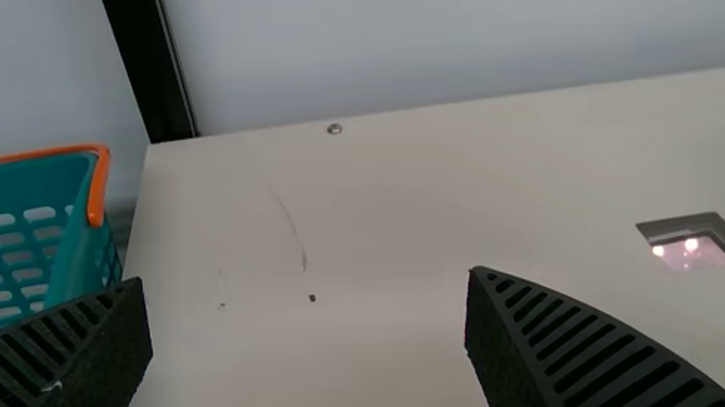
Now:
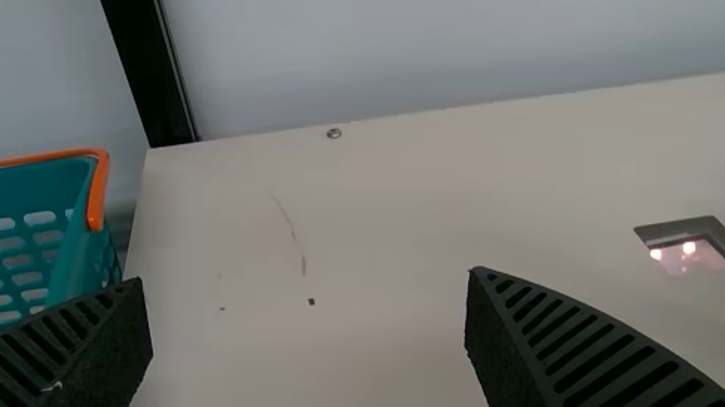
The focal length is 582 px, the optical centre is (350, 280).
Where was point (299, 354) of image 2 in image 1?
[300, 351]
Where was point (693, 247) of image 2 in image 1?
[695, 244]
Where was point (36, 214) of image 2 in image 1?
[36, 210]
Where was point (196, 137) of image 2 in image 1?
[196, 132]
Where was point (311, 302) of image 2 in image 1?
[312, 298]
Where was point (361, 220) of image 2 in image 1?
[362, 217]
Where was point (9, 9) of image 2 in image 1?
[8, 4]
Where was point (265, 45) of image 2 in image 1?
[265, 40]
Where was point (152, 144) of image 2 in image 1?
[152, 140]
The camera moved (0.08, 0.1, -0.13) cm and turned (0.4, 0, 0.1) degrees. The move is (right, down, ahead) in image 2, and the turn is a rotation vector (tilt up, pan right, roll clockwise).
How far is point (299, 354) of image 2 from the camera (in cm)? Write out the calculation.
Same point in image 1: (300, 351)
Lens distortion: small
Without the rotation = (300, 351) rotated by (-0.4, 0, -0.1) degrees = (300, 355)
Disparity in x = 300 - 299 = 1 px, too small to triangulate
Estimated depth ~ 35.7 cm
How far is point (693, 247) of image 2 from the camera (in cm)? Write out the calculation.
Same point in image 1: (695, 244)
Lens distortion: small
Without the rotation = (695, 244) rotated by (-0.4, 0, -0.1) degrees = (695, 247)
Disparity in x = 695 - 693 = 2 px, too small to triangulate
Estimated depth ~ 40.4 cm
